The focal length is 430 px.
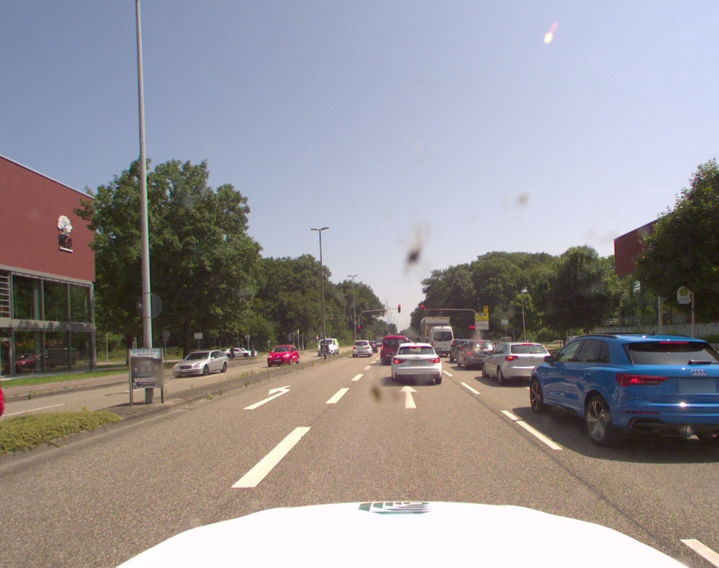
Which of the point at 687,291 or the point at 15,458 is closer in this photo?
the point at 15,458

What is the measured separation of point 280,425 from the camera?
298 inches

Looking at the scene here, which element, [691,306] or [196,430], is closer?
[196,430]

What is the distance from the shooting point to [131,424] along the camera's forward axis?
8.06 metres

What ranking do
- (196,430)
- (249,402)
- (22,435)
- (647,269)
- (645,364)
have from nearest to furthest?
1. (645,364)
2. (22,435)
3. (196,430)
4. (249,402)
5. (647,269)

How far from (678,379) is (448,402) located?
5393 mm

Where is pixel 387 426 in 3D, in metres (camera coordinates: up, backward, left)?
(-2.48, -7.24, -0.51)

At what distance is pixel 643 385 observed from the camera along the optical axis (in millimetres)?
5101

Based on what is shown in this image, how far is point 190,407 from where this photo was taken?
387 inches

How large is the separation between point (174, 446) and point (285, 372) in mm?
12771

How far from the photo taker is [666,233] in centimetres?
1843

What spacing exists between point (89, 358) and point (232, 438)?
36065mm

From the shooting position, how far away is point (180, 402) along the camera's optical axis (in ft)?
32.8

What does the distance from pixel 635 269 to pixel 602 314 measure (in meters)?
12.5

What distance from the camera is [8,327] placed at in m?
29.3

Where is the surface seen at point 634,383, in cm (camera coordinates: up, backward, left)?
(-126, -515, -354)

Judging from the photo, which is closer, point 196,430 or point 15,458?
point 15,458

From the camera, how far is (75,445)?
654cm

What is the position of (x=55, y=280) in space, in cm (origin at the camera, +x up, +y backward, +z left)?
(2, -3377, 2233)

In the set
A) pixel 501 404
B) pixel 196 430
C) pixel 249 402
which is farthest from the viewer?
pixel 249 402

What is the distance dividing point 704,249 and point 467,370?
35.8 ft

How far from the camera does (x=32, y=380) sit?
924cm

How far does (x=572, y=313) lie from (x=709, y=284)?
15744 mm
